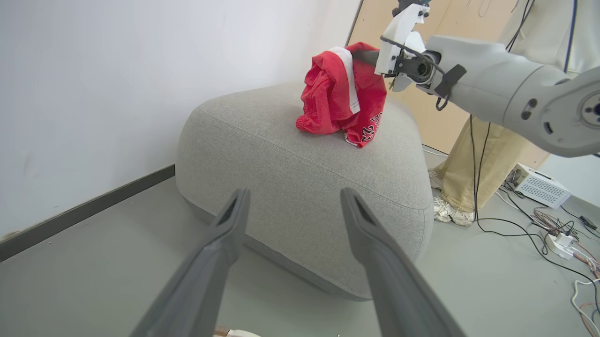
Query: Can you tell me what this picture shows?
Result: A robot arm is holding a red and white cloth over a rounded upholstered seat in a room with cables on the floor.
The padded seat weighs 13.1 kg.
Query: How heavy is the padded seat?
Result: The padded seat weighs 13.1 kg.
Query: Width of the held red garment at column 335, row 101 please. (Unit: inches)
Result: 6 in.
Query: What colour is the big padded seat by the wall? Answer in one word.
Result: Grey
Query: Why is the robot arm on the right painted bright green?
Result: The robot arm on the right isn't green; it is mostly white.
